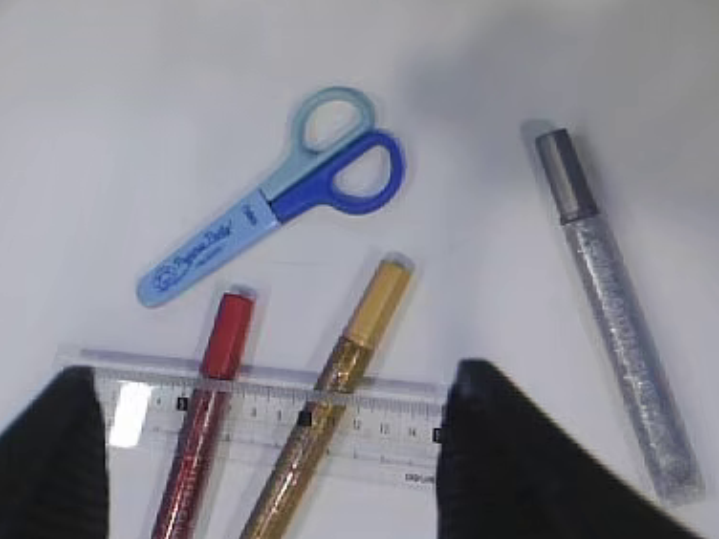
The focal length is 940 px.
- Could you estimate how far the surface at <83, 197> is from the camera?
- Roughly 40 cm.
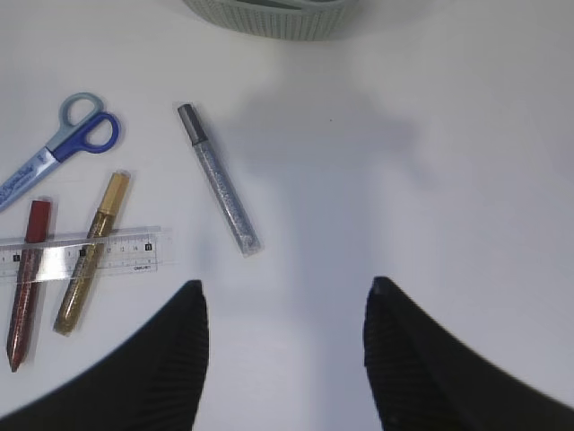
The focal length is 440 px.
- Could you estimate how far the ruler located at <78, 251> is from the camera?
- Roughly 34 cm.
